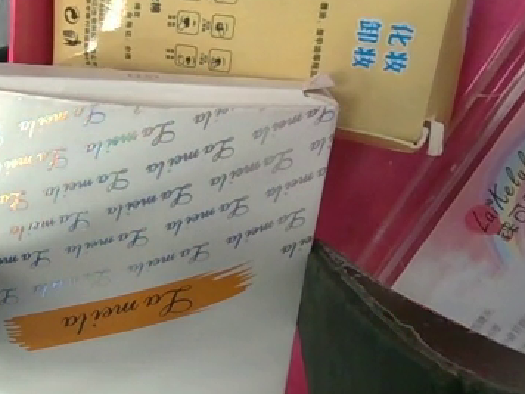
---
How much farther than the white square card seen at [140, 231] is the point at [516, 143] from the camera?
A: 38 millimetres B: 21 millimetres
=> B: 21 millimetres
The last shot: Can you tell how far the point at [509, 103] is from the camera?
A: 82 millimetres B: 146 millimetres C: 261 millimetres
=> B: 146 millimetres
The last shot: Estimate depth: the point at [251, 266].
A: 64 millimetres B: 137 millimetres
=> B: 137 millimetres
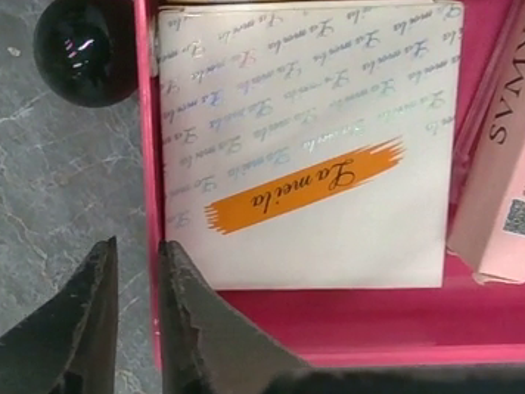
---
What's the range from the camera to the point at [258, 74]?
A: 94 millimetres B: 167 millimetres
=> B: 167 millimetres
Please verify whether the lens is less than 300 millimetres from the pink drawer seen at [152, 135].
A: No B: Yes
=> B: Yes
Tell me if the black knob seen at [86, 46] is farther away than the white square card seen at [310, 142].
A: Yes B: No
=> B: No
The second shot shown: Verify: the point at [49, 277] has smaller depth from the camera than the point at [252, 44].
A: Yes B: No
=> B: No
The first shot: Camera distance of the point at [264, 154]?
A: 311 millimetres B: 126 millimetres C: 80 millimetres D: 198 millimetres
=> B: 126 millimetres
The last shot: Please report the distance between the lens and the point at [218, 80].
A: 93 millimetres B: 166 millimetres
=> B: 166 millimetres
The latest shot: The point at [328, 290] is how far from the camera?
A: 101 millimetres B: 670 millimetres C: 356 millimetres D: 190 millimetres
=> D: 190 millimetres
